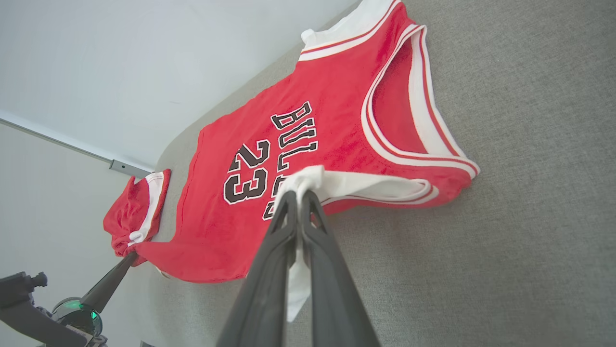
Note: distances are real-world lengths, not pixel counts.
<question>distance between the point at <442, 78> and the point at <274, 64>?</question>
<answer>Around 318 mm.</answer>
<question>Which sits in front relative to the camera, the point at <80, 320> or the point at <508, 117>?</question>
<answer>The point at <508, 117>.</answer>
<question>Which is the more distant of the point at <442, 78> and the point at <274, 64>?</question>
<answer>The point at <274, 64>.</answer>
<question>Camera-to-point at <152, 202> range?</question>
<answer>Around 494 mm.</answer>
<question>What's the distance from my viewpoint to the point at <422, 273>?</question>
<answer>Around 178 mm.</answer>
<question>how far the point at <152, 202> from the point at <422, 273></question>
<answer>Around 521 mm.</answer>
